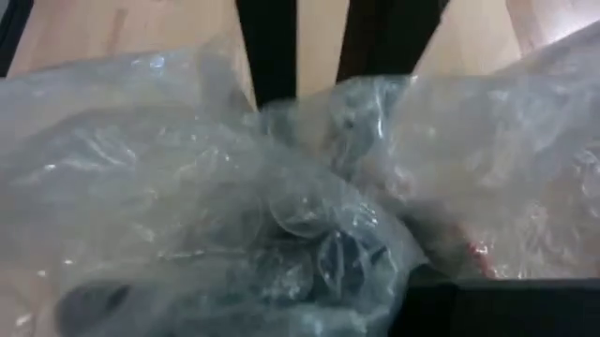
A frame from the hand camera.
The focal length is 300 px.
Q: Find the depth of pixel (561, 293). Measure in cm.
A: About 3.6 cm
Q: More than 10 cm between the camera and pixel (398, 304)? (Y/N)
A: N
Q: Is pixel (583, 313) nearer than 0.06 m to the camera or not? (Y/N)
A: Y
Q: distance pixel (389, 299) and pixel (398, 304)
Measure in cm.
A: About 0.4 cm
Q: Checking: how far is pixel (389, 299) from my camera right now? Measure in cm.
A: About 5.4 cm
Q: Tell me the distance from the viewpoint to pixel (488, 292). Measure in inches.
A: About 1.4 in
